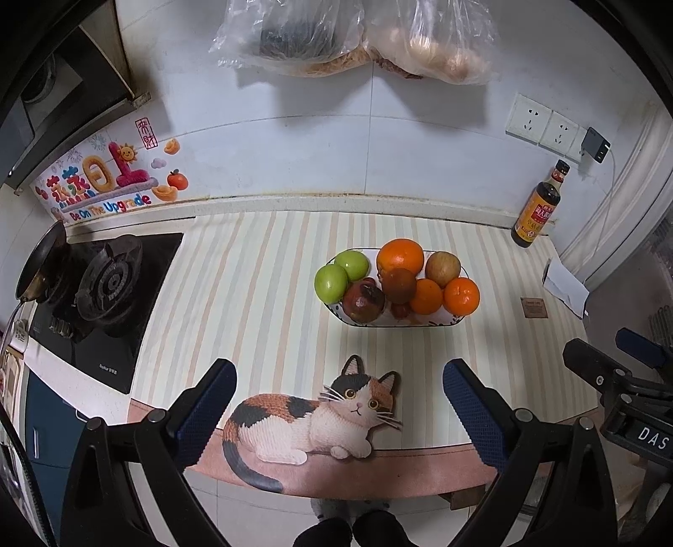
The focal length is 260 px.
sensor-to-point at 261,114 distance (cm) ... 37.9
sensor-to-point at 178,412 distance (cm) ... 7.0
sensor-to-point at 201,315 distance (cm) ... 44.2
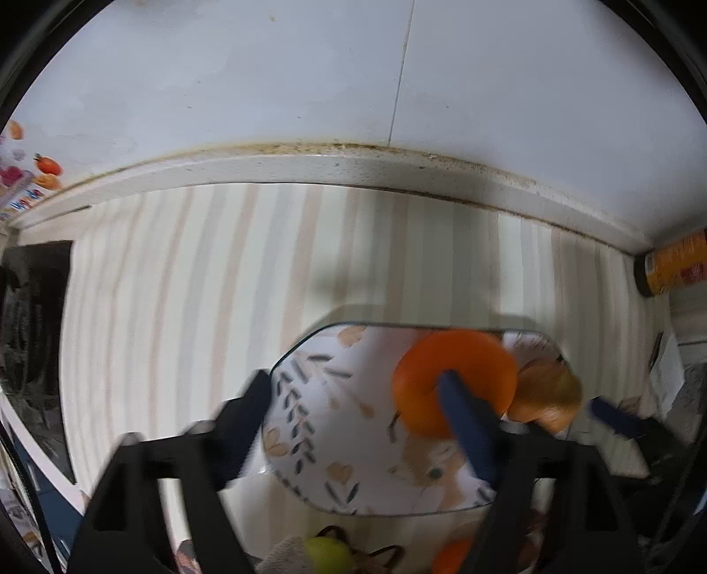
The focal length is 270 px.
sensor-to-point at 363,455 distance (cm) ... 19.8
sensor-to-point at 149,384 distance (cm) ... 20.9
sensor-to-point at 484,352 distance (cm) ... 14.7
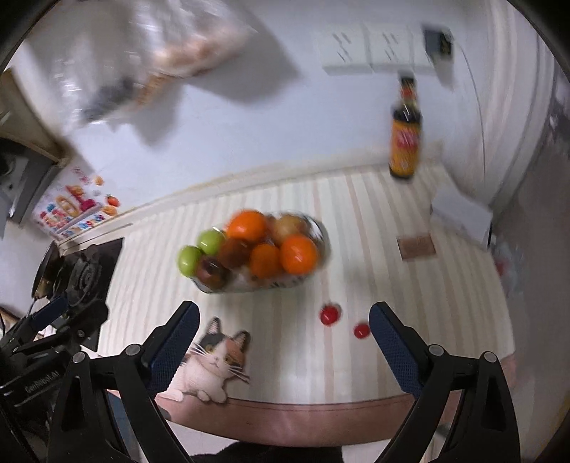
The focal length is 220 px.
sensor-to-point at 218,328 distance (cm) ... 38.0
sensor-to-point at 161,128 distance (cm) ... 39.3
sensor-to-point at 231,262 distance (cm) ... 36.0
